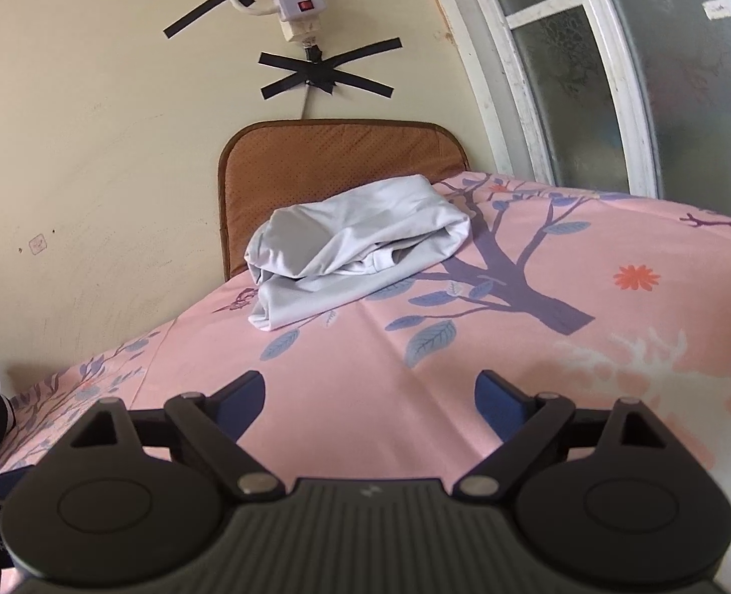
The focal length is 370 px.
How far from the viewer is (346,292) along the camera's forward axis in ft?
1.06

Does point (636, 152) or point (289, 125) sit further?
point (289, 125)

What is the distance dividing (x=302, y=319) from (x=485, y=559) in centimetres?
29.5

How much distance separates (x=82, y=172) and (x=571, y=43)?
0.73 m

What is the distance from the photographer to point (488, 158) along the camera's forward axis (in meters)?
0.61

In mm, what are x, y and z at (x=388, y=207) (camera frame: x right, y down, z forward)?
(25, -97, 399)

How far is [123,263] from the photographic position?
1.563 ft

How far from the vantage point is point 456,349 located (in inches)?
8.52

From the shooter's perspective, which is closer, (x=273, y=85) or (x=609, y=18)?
(x=609, y=18)

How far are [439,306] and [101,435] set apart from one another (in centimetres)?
22.9

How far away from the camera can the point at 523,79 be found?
495 mm

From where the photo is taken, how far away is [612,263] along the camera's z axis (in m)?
0.22

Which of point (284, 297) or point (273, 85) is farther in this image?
point (273, 85)

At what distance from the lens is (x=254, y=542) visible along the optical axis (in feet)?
0.14

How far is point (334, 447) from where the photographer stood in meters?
0.18

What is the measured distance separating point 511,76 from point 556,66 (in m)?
0.10

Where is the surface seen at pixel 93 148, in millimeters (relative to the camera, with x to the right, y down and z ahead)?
(-399, -213, 410)

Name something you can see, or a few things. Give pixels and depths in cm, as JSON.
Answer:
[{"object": "printed tree trunk", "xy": [507, 270], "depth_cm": 27.4}, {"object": "brown padded cushion", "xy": [337, 155], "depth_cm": 51.7}, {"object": "white power strip", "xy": [296, 4], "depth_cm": 38.3}, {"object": "cream wall", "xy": [101, 140], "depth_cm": 41.0}]
